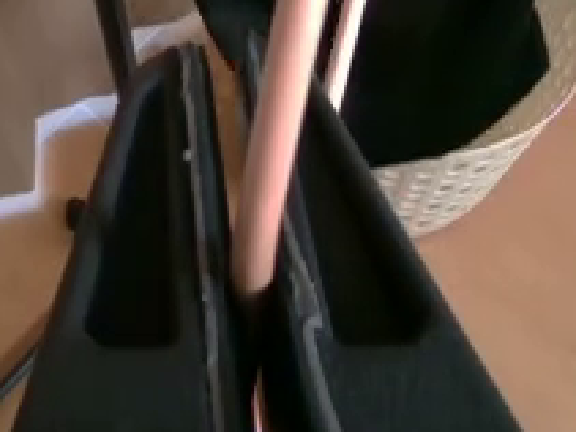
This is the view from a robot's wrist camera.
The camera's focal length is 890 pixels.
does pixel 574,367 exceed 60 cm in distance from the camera yes
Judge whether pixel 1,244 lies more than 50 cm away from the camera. yes
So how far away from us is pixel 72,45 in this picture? That's 108.3 cm.
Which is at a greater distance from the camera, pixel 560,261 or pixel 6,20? Pixel 560,261 is further away.
